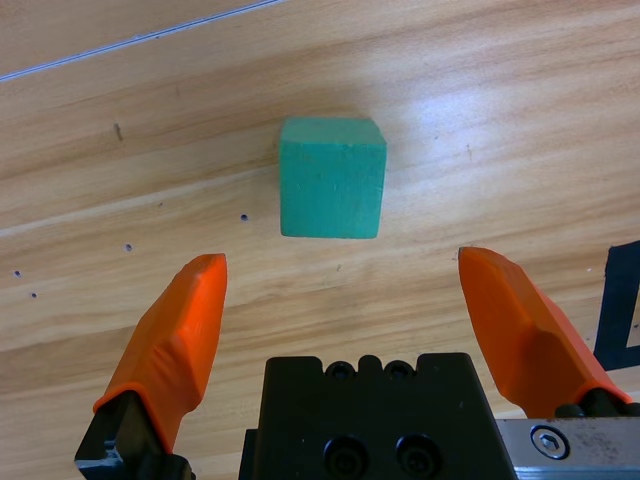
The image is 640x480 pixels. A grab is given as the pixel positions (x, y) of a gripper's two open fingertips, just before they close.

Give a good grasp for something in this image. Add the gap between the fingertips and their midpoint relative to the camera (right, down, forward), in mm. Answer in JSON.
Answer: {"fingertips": [[261, 166], [397, 168]], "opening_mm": 62, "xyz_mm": [5, -34, 179]}

